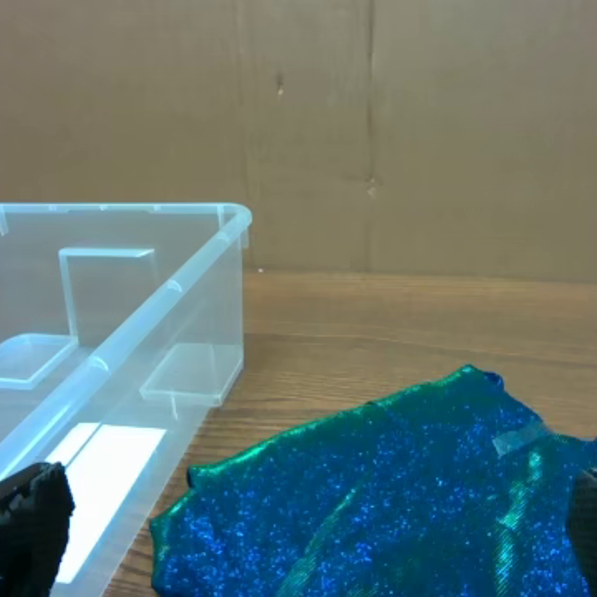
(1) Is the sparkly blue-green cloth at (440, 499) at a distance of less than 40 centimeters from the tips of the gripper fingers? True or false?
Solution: true
